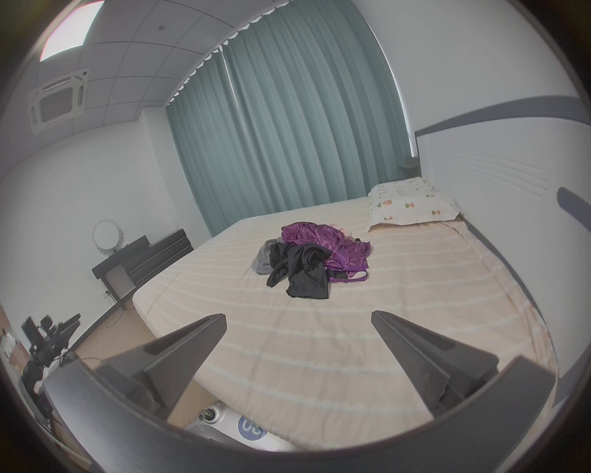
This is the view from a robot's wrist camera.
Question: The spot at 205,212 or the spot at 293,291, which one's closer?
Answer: the spot at 293,291

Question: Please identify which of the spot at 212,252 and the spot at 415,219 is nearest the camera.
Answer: the spot at 415,219

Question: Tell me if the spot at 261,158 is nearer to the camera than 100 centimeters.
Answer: no

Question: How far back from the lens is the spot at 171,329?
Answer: about 47.4 centimeters

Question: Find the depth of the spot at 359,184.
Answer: about 153.7 centimeters

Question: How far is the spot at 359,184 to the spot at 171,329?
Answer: about 181.4 centimeters

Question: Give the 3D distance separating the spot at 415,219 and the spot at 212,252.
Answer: about 129.7 centimeters

